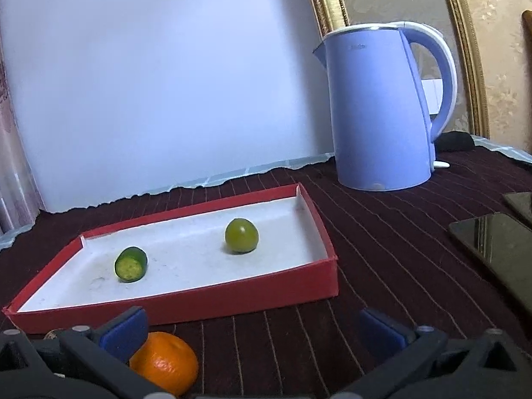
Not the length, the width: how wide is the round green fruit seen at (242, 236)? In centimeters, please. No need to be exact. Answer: 3 centimeters
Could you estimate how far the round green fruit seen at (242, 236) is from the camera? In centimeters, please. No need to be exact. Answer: 31 centimeters
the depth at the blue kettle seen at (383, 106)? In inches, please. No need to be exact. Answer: 15 inches
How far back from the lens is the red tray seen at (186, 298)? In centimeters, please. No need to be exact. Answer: 23 centimeters
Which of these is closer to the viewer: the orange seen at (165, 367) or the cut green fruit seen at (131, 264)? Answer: The orange
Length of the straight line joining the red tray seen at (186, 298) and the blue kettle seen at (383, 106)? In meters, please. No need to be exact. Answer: 0.35 meters
